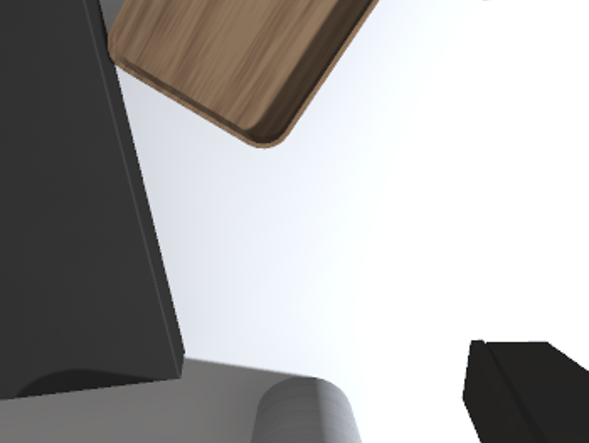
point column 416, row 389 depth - 44.3 cm
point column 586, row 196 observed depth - 39.9 cm
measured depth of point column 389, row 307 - 42.1 cm
